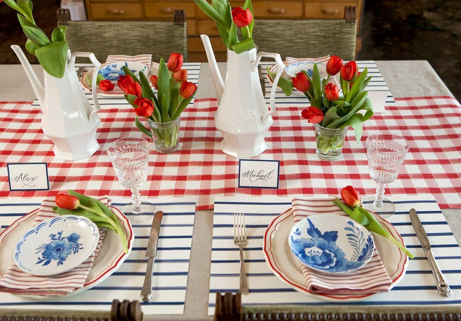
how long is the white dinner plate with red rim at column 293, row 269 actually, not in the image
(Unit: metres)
Best guess, 0.26 m.

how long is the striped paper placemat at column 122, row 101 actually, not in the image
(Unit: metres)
Best guess, 0.47 m.

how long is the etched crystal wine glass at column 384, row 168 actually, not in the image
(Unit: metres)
Best guess, 0.17 m.

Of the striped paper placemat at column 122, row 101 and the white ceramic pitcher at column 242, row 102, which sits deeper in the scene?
It's the striped paper placemat.

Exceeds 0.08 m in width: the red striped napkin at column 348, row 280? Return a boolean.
true

